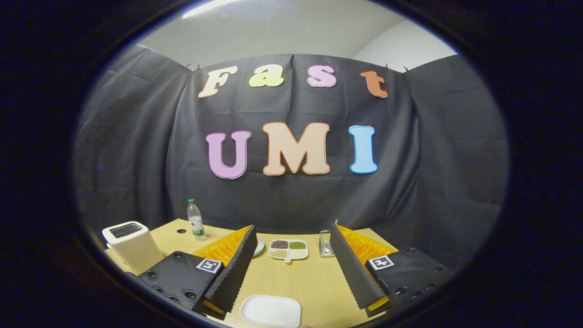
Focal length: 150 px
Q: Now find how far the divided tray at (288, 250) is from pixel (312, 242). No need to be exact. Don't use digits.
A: One hundred thirty-nine millimetres
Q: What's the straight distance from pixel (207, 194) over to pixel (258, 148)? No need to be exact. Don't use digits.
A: Four hundred forty-six millimetres
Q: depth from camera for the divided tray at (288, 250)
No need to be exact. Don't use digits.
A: Five hundred nine millimetres
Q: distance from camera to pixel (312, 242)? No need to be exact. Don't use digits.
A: Five hundred ninety-nine millimetres
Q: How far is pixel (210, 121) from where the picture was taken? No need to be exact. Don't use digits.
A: Seven hundred thirty-six millimetres
